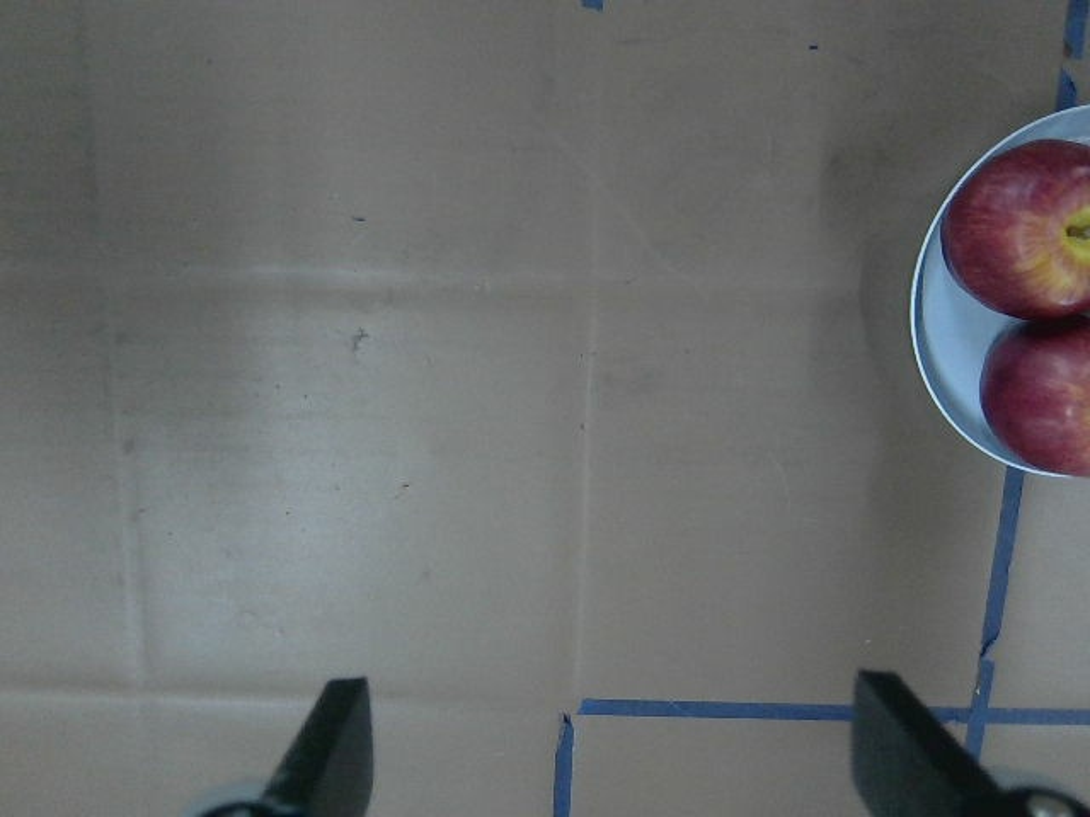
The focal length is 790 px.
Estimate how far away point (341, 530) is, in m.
0.425
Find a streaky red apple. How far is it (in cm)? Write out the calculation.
Location: (1015, 222)
Edge pixels: (1015, 147), (1015, 315)
Size in pixels = 315 − 147 = 168 px
True size ≈ 7.3 cm
Distance from the camera = focal length × true size / size in pixels = 790 × 7.3 / 168 = 34.3 cm
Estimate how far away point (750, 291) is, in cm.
40.0
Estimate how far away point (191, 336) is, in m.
0.404
